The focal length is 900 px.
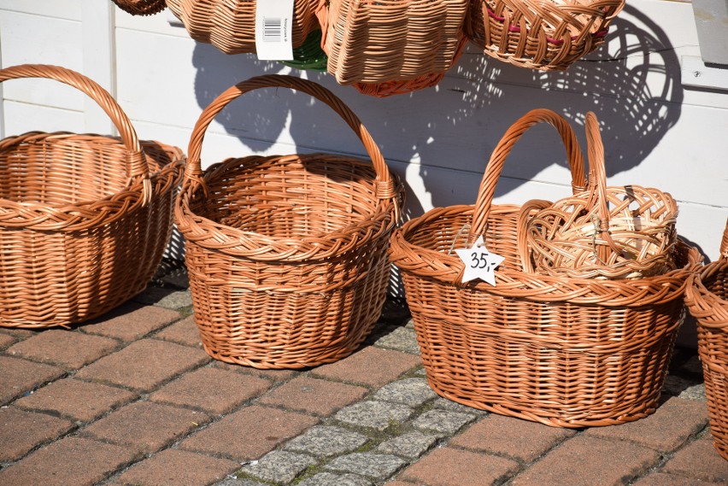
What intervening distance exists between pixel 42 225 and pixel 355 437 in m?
1.32

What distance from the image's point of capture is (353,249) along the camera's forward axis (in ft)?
9.58

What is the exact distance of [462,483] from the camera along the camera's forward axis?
7.95 feet

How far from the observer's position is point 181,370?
3.05 m

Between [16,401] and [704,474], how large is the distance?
2.06 metres

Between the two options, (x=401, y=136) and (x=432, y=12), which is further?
(x=401, y=136)

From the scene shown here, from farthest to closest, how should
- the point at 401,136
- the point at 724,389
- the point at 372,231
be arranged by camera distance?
1. the point at 401,136
2. the point at 372,231
3. the point at 724,389

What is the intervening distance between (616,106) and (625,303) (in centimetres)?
92

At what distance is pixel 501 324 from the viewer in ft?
8.56

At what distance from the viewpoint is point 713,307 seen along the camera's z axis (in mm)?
2336

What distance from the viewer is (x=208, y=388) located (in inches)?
115

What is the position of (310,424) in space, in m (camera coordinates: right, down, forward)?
(-0.16, 0.55, 2.72)

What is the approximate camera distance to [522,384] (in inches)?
106

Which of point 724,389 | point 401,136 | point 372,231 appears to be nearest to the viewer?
point 724,389

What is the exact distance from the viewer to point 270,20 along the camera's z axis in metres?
2.76

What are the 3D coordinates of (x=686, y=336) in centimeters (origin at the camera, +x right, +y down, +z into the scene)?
(116, 33, 324)

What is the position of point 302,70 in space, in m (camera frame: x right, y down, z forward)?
(-0.25, -0.69, 3.60)

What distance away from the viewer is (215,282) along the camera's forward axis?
2.95 metres

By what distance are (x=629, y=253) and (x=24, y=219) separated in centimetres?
199

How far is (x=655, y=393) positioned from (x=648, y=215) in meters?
0.57

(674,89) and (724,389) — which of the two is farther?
(674,89)

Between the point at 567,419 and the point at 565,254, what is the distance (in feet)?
1.65
